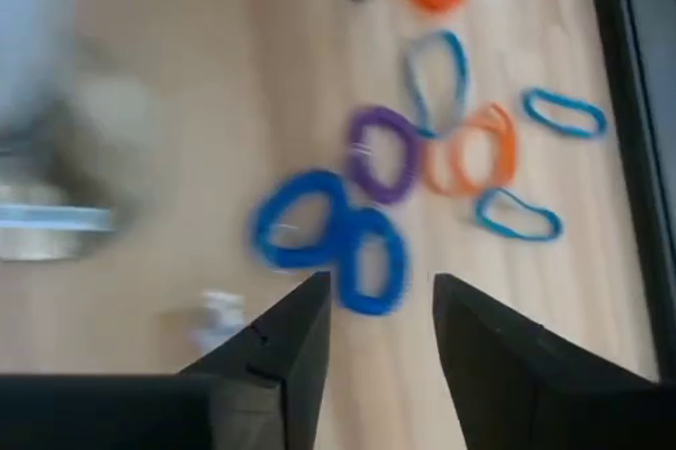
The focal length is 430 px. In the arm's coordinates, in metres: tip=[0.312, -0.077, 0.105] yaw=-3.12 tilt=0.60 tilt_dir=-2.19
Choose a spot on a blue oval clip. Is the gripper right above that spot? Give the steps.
Blue oval clip: pixel (537, 92)
Where the gripper would land: (280, 275)
Offset right in the image: about 0.182 m
Offset up in the image: about 0.124 m
Image right, in the arm's axes = (cos(yaw), sin(yaw)) = (cos(-3.12), sin(-3.12)) = (-1.000, -0.022)
Image up, in the arm's axes = (-sin(yaw), cos(yaw)) = (0.022, -1.000)
Move = offset right * image right + offset up * image up = 0.182 * (-1.000, -0.022) + 0.124 * (0.022, -1.000) = (-0.179, -0.128) m
Goal = tip + move = (0.312, -0.077) + (-0.179, -0.128) = (0.133, -0.205) m
Distance to move = sqrt((-0.179)^2 + (-0.128)^2) = 0.220 m
Lined up (within 0.02 m)? 0.220 >= 0.02, so no
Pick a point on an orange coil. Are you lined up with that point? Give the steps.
Orange coil: pixel (434, 3)
Where the gripper would land: (280, 275)
Offset right in the image: about 0.095 m
Offset up in the image: about 0.168 m
Image right, in the arm's axes = (cos(yaw), sin(yaw)) = (cos(-3.12), sin(-3.12)) = (-1.000, -0.022)
Image up, in the arm's axes = (-sin(yaw), cos(yaw)) = (0.022, -1.000)
Move = offset right * image right + offset up * image up = 0.095 * (-1.000, -0.022) + 0.168 * (0.022, -1.000) = (-0.091, -0.170) m
Goal = tip + move = (0.312, -0.077) + (-0.091, -0.170) = (0.221, -0.247) m
Distance to move = sqrt((-0.091)^2 + (-0.170)^2) = 0.193 m
Lined up (within 0.02 m)? 0.193 >= 0.02, so no
